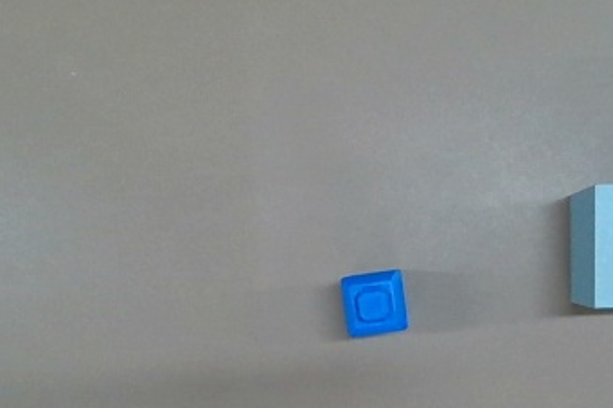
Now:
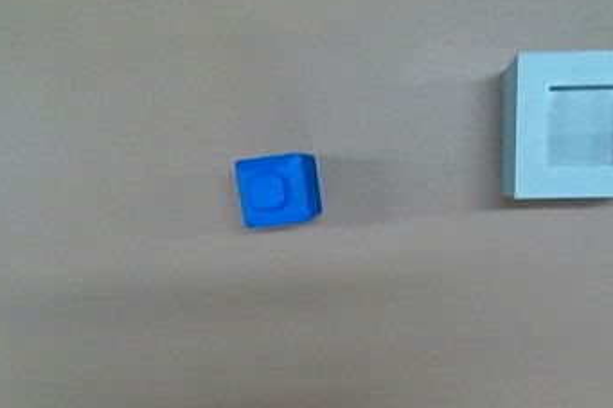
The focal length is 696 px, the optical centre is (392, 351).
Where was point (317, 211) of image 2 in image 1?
[408, 320]
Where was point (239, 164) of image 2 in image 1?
[345, 280]
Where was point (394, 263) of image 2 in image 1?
[473, 365]
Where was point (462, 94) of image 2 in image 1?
[534, 215]
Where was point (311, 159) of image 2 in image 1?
[401, 273]
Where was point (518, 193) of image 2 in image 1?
[597, 303]
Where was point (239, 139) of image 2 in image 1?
[333, 256]
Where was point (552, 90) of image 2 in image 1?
out of view
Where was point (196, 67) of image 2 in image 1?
[296, 194]
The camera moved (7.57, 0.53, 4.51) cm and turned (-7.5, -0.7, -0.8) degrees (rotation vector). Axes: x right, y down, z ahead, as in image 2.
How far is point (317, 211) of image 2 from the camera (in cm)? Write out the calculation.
Same point in image 1: (408, 320)
Lens distortion: small
Without the rotation = (408, 320) rotated by (7.5, 0.7, 0.8) degrees = (418, 228)
Disparity in x = 418 − 317 = 101 px
Pixels from centre = 418 − 392 = 26 px
Depth = (focal length × move right − pixels from centre × move ahead) / disparity = (696 × 7.57 − 26 × 4.51) / 101 = (5268.72 − 117.26) / 101 = 5151.46 / 101 = 51.0 cm
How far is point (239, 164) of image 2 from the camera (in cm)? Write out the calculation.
Same point in image 1: (345, 280)
Lens distortion: small
Without the rotation = (345, 280) rotated by (7.5, 0.7, 0.8) degrees = (354, 186)
Disparity in x = 354 − 239 = 115 px
Pixels from centre = 354 − 392 = -38 px
Depth = (focal length × move right − pixels from centre × move ahead) / disparity = (696 × 7.57 − (-38) × 4.51) / 115 = (5268.72 − (-171.38)) / 115 = 5440.1 / 115 = 47.3 cm
